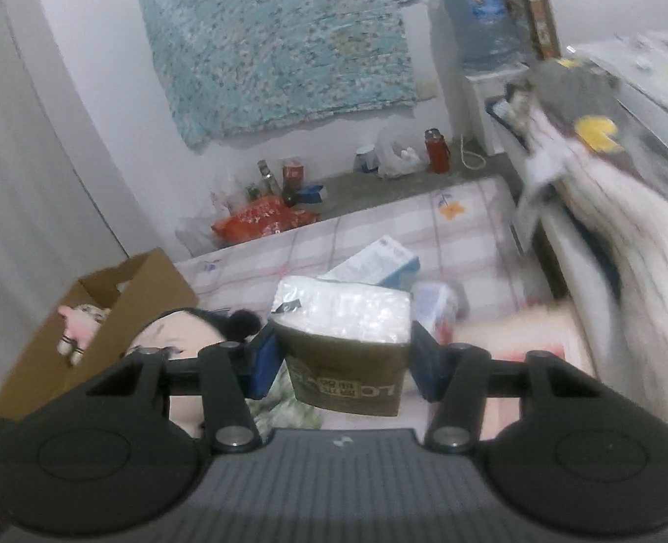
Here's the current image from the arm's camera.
1. Point to a small pink plush, then give the depth in meters. It may not be in the frame, in which case answer unknown.
column 79, row 325, 0.554 metres
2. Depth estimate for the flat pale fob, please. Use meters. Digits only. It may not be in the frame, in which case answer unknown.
unknown
